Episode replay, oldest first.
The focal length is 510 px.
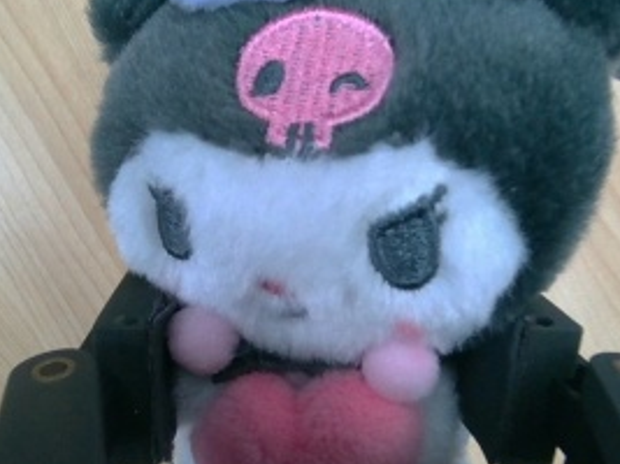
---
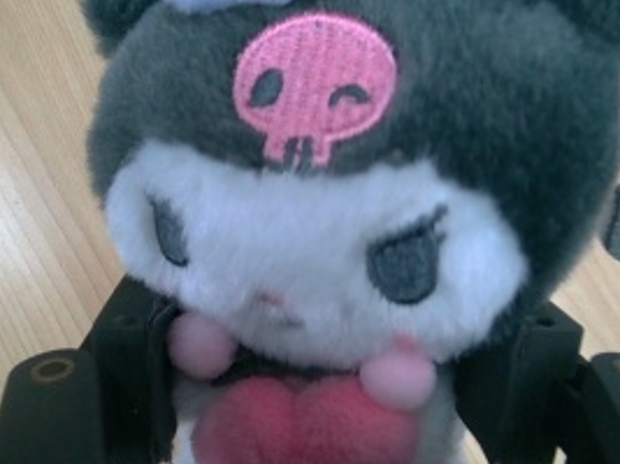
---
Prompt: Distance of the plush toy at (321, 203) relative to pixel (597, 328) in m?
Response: 0.293

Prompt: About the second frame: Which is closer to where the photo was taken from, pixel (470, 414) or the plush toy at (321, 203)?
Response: plush toy at (321, 203)

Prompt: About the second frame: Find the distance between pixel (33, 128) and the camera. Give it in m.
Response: 0.278

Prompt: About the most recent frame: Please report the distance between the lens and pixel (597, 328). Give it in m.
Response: 0.300

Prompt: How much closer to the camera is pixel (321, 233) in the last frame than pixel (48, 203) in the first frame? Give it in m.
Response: 0.199

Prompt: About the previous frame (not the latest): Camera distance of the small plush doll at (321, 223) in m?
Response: 0.067

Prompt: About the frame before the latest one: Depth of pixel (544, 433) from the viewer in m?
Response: 0.078

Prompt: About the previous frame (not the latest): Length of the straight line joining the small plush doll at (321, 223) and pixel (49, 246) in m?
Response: 0.245

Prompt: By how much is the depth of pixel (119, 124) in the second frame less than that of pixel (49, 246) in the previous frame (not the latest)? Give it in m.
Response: 0.198

